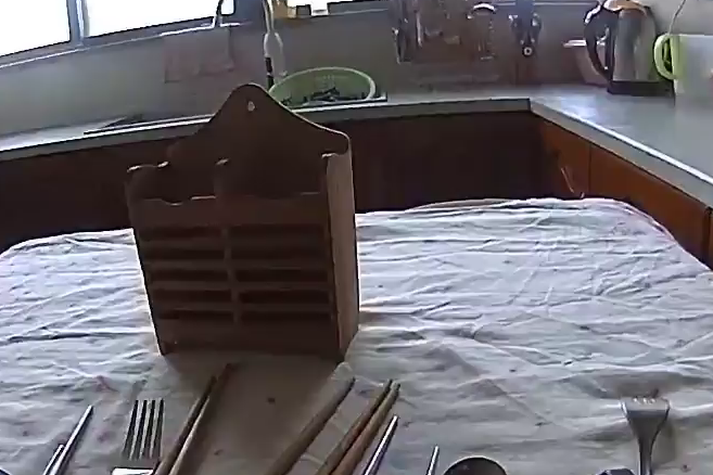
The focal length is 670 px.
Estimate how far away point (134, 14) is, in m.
2.26
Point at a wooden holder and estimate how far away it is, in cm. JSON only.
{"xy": [243, 220], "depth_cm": 43.5}
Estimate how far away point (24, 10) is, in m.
2.27
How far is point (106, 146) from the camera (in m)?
1.64
